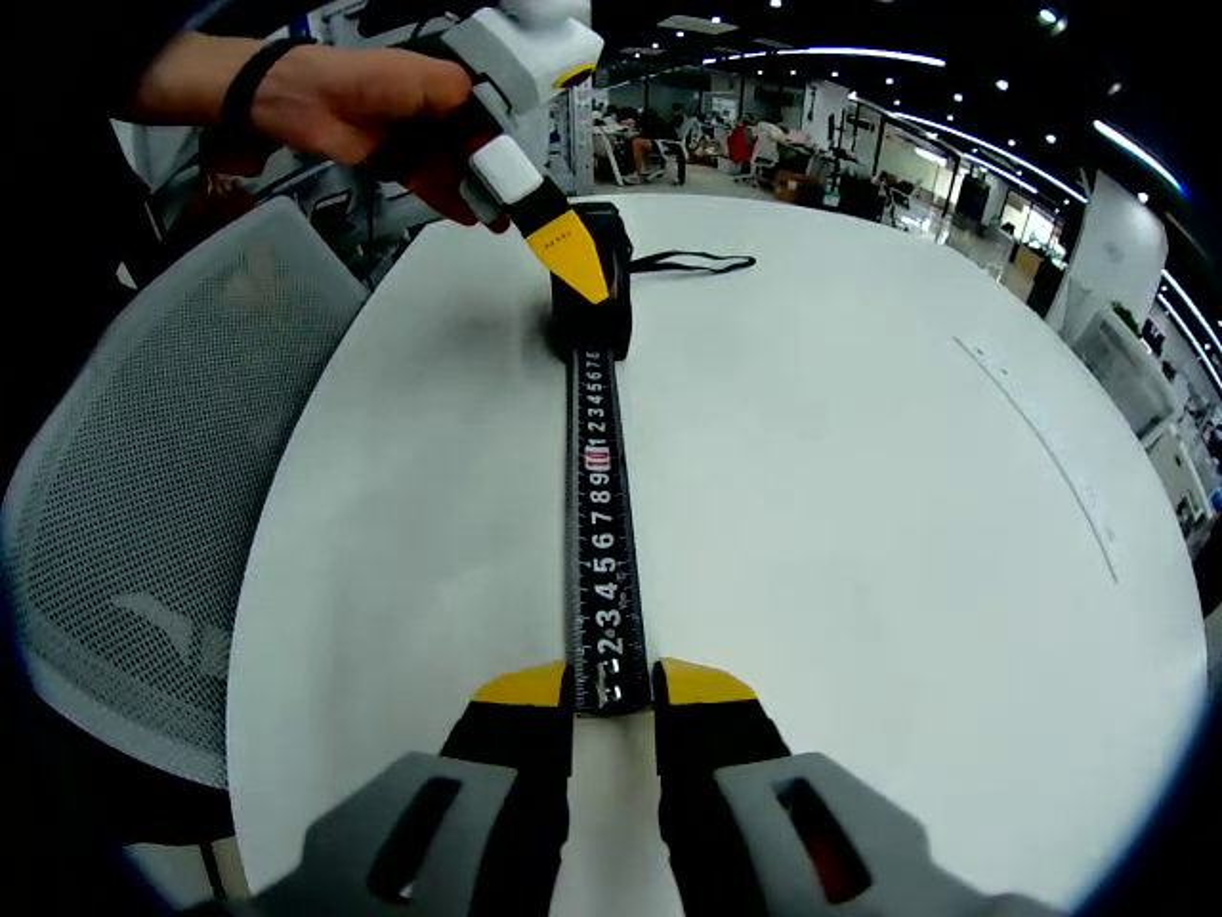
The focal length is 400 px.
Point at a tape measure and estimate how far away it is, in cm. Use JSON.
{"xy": [608, 658], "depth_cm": 11.4}
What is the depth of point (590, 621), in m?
0.122
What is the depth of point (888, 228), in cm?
59.3
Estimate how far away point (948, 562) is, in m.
0.149
